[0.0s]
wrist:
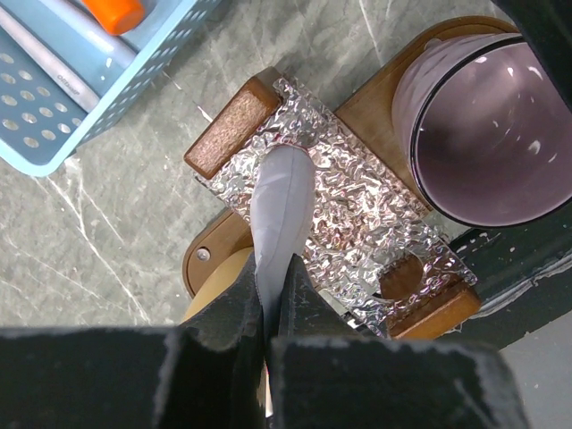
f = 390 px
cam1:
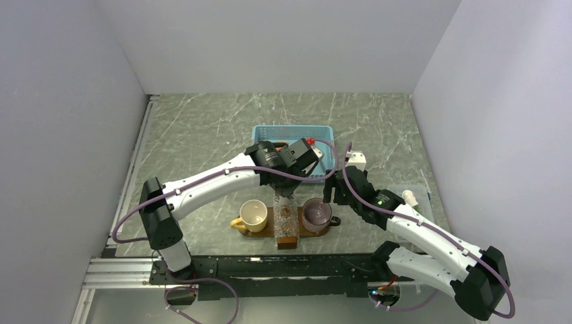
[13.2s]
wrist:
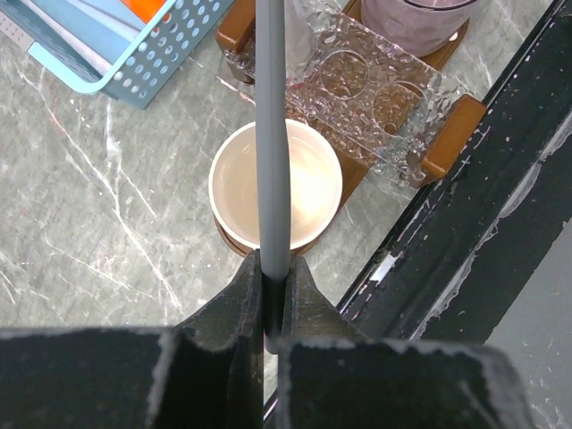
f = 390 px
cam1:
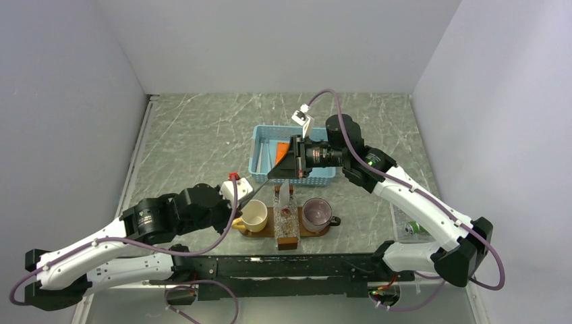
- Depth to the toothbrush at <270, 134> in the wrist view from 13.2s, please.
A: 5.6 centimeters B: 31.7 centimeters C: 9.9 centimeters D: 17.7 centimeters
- C
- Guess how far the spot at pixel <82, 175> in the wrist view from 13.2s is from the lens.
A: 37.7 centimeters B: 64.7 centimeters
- A
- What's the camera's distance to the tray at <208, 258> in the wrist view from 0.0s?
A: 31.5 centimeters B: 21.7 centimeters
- A
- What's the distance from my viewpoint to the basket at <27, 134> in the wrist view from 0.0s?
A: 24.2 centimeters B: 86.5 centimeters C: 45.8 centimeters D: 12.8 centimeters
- A
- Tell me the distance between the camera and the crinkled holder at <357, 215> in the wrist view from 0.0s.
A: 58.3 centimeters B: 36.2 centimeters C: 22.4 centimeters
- C
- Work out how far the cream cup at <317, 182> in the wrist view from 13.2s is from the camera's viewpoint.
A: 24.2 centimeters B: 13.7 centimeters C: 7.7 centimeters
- A
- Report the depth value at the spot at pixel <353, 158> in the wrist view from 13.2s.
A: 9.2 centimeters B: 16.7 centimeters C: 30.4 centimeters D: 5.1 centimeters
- C
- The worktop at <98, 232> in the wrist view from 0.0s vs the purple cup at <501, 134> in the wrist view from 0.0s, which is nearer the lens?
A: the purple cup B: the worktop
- A
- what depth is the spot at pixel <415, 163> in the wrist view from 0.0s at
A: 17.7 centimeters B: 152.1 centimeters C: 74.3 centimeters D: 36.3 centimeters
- A
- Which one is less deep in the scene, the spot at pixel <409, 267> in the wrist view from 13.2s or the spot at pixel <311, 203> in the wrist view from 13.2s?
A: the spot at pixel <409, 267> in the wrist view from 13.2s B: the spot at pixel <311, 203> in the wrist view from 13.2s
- B
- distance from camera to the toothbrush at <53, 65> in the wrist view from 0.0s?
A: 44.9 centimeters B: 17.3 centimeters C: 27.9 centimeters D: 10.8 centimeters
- C
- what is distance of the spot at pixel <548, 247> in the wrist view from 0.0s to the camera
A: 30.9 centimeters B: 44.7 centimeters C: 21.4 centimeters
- A
